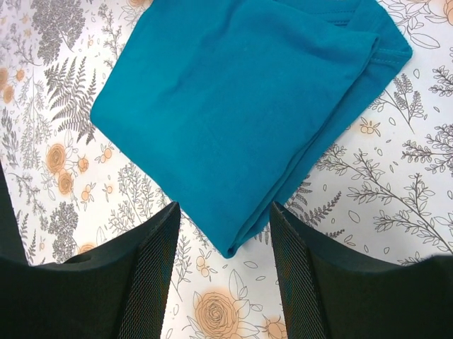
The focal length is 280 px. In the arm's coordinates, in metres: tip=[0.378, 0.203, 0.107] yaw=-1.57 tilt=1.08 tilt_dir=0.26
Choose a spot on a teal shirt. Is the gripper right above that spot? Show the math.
Teal shirt: pixel (225, 97)
Spot straight below the gripper: (267, 210)
Offset right in the picture ≈ -0.037 m
Offset up in the picture ≈ 0.100 m
Picture right, in the arm's axes = (cos(yaw), sin(yaw)) = (cos(-1.57), sin(-1.57)) = (0.001, -1.000)
Picture up, in the arm's axes = (-sin(yaw), cos(yaw)) = (1.000, 0.001)
Move = offset right × picture right + offset up × picture up = -0.037 × (0.001, -1.000) + 0.100 × (1.000, 0.001) = (0.100, 0.037) m
Goal = tip + move = (0.378, 0.203) + (0.100, 0.037) = (0.478, 0.240) m
Distance to move = √(0.100² + 0.037²) = 0.107 m
Lined up (within 0.02 m)? 0.107 ≥ 0.02, so no
